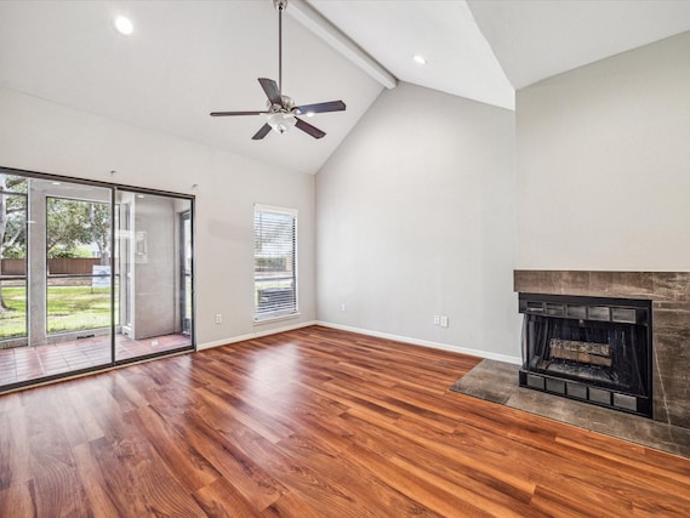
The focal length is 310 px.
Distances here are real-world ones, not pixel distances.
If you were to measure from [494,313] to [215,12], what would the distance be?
4569 millimetres

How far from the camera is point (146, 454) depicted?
2042 mm

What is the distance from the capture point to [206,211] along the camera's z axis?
4546mm

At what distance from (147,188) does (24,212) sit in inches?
48.6

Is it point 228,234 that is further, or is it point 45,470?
point 228,234

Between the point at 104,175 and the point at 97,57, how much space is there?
48.7 inches

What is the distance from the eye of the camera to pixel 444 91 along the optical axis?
4.36 meters

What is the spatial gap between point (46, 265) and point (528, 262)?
5293 mm

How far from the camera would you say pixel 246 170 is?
5.07 metres

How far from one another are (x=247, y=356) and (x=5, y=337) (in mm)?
2554

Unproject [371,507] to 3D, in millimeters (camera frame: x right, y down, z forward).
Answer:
(134, 1299, 1655)

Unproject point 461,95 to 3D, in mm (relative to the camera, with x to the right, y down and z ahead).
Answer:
(1498, -2131, 4185)

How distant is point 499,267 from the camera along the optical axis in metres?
4.00

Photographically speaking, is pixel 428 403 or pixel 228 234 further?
pixel 228 234

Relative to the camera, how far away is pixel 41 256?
3.40 m

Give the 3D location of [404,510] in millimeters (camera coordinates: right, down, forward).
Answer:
(301, 1298, 1647)

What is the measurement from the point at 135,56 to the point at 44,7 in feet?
2.34

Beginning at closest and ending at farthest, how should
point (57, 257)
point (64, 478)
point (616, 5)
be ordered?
point (64, 478) → point (616, 5) → point (57, 257)

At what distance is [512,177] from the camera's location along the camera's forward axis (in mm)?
3912

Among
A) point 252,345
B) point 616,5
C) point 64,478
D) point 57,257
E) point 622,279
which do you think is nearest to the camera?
point 64,478

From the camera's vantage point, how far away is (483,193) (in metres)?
4.13

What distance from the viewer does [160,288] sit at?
4465mm

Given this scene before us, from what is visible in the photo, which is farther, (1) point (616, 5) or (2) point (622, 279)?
(2) point (622, 279)
